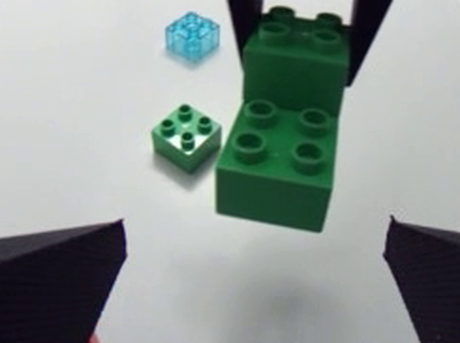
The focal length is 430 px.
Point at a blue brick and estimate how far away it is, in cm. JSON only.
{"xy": [190, 34], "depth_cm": 32.4}
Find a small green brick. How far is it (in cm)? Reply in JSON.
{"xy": [186, 135], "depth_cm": 25.2}
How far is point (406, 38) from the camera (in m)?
0.381
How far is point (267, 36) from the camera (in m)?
0.126
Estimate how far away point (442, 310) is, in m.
0.077
